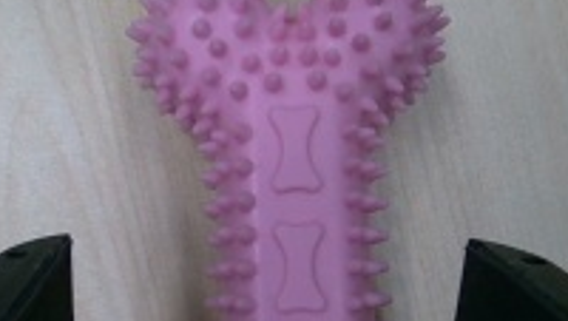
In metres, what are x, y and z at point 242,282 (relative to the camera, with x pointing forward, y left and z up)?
(0.108, 0.007, -0.022)

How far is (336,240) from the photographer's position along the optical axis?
11.0cm

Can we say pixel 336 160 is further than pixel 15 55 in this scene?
No

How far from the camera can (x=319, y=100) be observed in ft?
0.382

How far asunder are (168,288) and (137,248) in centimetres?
1.1

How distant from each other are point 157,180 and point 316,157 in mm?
41

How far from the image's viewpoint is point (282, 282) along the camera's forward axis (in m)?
0.107

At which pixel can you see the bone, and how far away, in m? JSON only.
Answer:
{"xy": [299, 274], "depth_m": 0.107}

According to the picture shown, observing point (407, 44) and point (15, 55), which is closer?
point (407, 44)

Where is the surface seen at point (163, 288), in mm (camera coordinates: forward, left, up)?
(132, 26, -28)

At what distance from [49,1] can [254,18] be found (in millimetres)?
55

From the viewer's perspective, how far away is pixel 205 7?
0.117m

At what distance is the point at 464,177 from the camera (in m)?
0.141

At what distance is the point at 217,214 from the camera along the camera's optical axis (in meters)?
0.115

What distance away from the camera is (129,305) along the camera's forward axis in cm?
13.0

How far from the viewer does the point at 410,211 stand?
0.454ft

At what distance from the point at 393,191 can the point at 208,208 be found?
4.4 cm
